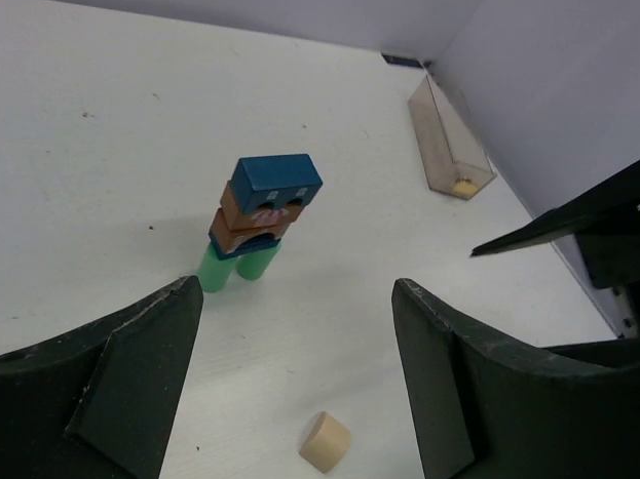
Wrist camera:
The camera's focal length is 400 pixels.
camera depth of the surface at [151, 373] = 10 cm
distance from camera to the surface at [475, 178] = 62 cm
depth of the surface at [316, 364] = 40 cm
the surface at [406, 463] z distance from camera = 39 cm
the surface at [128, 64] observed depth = 51 cm
